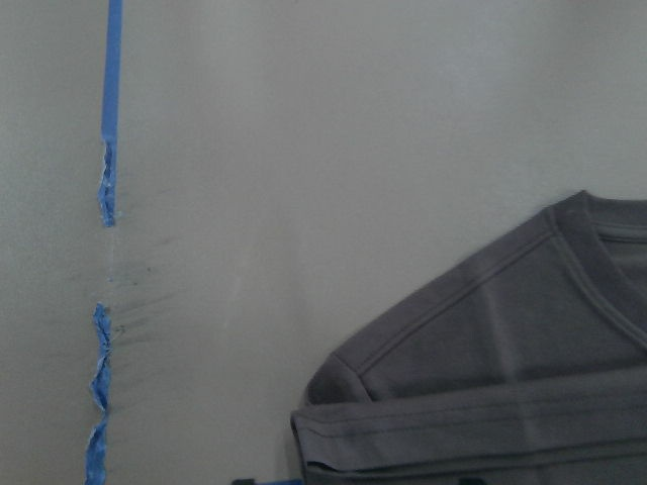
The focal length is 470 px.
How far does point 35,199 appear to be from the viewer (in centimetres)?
27.5

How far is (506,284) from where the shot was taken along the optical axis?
24.1cm

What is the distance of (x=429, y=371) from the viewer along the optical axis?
229 mm

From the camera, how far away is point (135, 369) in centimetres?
24.0

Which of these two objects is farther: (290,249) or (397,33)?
(397,33)

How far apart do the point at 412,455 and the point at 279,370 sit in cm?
7.4

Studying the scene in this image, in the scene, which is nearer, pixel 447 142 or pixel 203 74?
pixel 447 142

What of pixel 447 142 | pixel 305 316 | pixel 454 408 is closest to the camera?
pixel 454 408

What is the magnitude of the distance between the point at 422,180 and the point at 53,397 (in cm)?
22.5

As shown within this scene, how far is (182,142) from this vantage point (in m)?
0.28

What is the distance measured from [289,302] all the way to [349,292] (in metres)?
0.03

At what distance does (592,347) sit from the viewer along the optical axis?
8.97 inches

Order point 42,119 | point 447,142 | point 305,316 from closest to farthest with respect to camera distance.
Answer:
point 305,316 → point 447,142 → point 42,119

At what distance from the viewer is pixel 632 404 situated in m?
0.22

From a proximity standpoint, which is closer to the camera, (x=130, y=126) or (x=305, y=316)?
(x=305, y=316)

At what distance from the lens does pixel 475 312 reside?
0.24 m

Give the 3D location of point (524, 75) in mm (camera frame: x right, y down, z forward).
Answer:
(120, -102, 281)

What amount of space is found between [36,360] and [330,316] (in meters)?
0.15

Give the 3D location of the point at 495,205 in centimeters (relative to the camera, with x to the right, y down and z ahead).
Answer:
(9.4, -2.2, 25.6)

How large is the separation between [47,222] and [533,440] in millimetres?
280

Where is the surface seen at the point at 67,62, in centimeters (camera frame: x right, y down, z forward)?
(-16.7, -12.0, 30.5)

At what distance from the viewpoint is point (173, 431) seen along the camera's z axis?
0.23 metres

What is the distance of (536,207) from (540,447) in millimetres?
120
